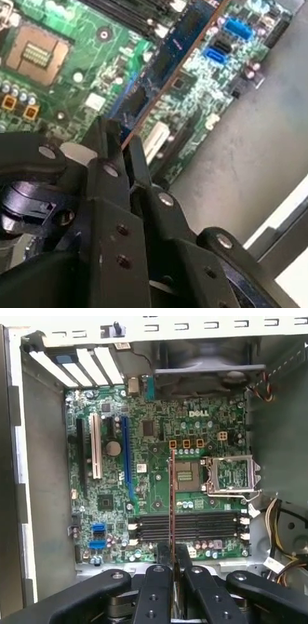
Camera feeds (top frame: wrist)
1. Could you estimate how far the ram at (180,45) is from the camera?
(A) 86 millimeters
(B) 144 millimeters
B
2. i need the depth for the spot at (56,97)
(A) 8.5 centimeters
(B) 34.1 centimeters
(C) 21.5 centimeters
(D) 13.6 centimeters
B
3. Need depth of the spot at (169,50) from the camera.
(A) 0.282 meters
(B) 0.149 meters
B
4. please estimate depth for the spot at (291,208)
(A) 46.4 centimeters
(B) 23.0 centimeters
B
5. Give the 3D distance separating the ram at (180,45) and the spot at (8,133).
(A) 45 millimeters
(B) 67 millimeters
B
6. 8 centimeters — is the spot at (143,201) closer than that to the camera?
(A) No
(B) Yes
A
